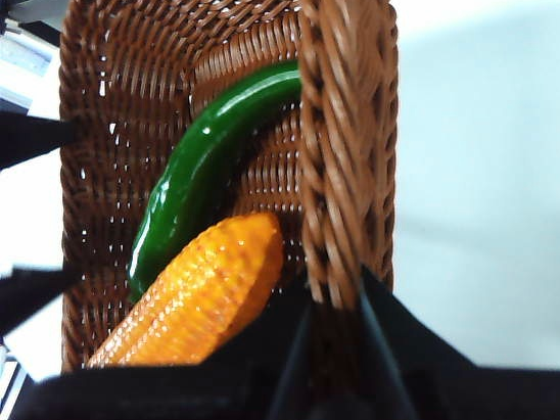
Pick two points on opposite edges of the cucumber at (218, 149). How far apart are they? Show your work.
Physical size ≈ 11.8 cm
Edges: (129, 285), (275, 64)
Size in the image = √((275 − 129)² + (285 − 64)²) = 265 px
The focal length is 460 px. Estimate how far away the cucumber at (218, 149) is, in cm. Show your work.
Depth = focal length × physical size ÷ size in the image = 460 × 11.8 ÷ 265 = 20.5 cm
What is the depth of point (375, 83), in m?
0.131
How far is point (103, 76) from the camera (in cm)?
24.0
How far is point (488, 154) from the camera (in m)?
0.305
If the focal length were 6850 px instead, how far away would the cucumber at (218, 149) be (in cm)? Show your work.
Depth = focal length × physical size ÷ size in the image = 6850 × 11.8 ÷ 265 = 305.0 cm
